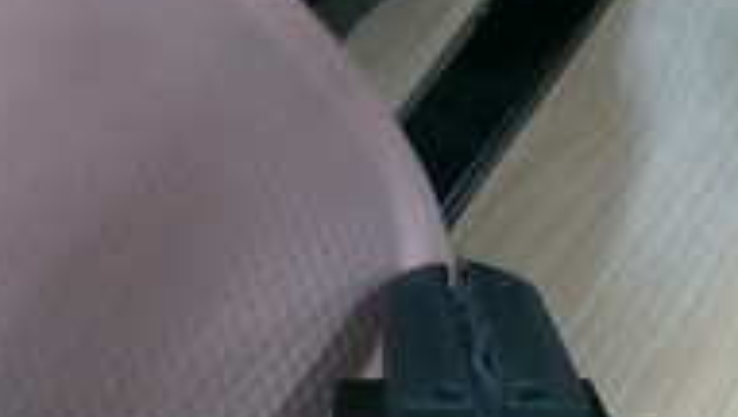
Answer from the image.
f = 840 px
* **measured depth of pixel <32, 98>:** 11 centimetres.
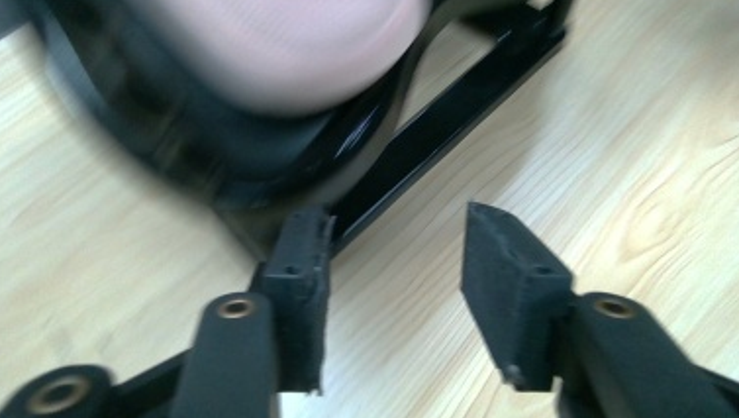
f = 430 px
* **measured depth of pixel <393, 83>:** 16 centimetres.
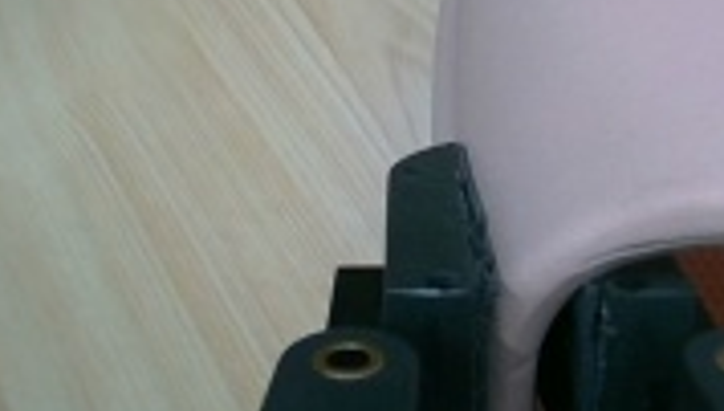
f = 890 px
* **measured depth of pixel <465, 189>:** 10 centimetres.
